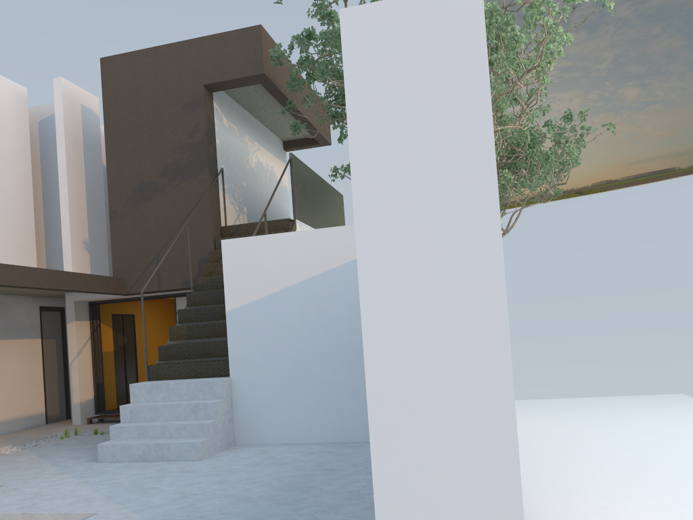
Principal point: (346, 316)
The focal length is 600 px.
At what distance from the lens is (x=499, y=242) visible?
6.35ft

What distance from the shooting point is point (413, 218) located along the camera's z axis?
2004 millimetres

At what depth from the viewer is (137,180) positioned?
30.4 feet

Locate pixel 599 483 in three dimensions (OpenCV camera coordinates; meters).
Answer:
(2.83, 1.87, 6.70)

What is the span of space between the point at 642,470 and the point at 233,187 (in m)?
7.19

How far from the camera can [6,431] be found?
9355mm

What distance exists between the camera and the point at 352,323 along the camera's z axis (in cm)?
619

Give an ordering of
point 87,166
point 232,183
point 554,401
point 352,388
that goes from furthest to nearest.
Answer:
point 554,401
point 87,166
point 232,183
point 352,388

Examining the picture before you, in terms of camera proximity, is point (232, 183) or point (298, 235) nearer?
point (298, 235)

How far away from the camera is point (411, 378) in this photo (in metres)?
2.00

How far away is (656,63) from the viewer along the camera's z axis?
16.6m

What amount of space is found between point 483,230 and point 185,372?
5500 mm

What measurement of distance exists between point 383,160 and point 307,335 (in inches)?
172

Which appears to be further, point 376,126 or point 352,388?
point 352,388

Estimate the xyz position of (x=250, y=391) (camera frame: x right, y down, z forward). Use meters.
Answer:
(-1.04, 0.81, 6.46)

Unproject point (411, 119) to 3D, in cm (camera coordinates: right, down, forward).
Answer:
(22, -66, 201)

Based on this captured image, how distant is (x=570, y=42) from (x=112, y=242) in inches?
288

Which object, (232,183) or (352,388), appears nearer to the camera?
(352,388)

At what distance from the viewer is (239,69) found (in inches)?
349

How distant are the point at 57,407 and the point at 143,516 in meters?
7.54

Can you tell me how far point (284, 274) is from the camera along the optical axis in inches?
251

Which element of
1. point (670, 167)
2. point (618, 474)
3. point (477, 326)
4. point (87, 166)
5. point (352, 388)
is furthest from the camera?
point (670, 167)

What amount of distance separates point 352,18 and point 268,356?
4.67 meters
